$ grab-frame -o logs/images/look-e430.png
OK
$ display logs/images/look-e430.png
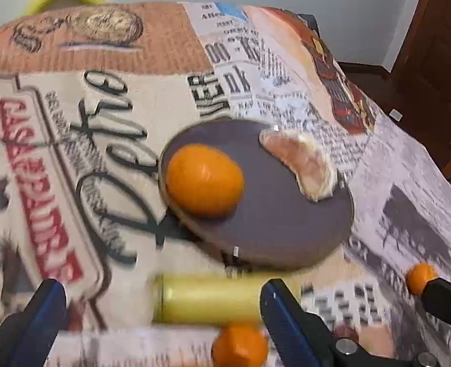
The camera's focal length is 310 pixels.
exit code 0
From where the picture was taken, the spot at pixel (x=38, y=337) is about 2.8 inches away.
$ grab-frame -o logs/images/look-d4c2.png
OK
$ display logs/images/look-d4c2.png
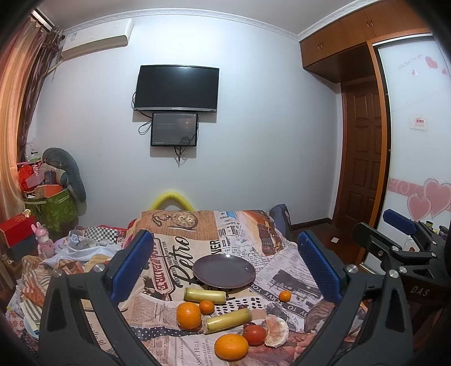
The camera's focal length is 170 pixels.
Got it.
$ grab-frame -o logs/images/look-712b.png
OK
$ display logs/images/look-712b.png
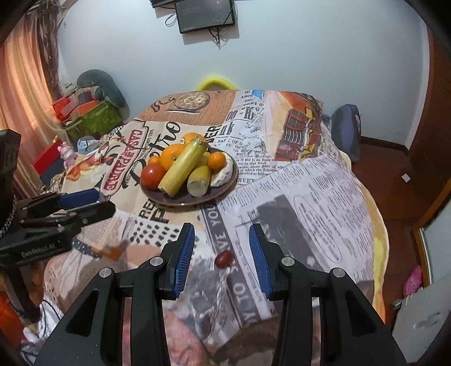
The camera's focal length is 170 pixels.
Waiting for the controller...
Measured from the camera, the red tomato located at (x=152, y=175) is 11.5 inches away.
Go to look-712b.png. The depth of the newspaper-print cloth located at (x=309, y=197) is 10.6 inches.
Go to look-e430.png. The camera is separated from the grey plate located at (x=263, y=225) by 10.6 inches.
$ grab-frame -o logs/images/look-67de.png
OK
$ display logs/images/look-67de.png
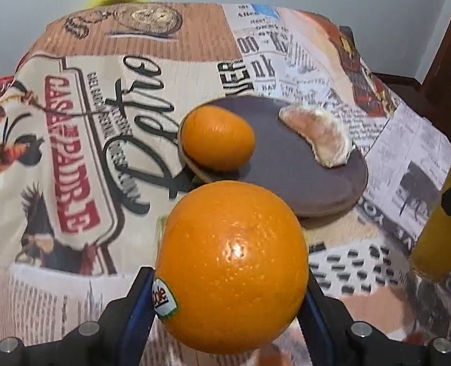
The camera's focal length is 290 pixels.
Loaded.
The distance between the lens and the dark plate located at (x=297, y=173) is 11.0 inches.
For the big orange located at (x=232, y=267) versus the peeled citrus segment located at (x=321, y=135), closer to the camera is the big orange.
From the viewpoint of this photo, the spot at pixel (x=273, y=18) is 20.0 inches away.
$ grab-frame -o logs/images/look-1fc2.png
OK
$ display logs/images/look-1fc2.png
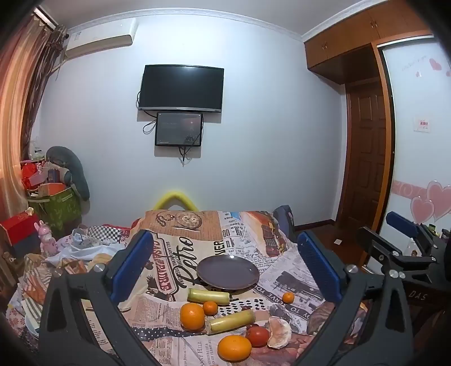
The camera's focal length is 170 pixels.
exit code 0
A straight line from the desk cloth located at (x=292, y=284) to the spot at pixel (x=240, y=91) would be 62.9 inches long.
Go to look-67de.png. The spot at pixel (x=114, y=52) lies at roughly 15.2 inches from the camera.
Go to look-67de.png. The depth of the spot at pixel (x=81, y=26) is 15.4 inches.
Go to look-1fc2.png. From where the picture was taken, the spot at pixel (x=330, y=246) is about 63.7 inches away.
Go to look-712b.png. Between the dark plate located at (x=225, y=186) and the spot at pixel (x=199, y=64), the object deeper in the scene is the spot at pixel (x=199, y=64).
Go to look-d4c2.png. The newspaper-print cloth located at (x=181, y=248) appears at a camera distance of 24.4 inches.
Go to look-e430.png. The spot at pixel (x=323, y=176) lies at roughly 12.2 inches from the camera.
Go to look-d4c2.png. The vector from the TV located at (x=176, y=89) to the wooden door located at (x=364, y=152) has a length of 85.2 inches.
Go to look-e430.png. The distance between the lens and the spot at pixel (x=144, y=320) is 7.8 inches.
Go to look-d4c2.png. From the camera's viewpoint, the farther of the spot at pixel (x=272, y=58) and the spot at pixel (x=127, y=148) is the spot at pixel (x=272, y=58).
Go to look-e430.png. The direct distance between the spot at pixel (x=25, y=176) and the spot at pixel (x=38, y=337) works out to 9.0 inches.
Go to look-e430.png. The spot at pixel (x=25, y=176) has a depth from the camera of 9.8 inches.
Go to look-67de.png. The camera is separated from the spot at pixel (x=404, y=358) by 2.2 inches.
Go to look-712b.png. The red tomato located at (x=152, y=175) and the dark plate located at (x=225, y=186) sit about 5.2 inches from each other.
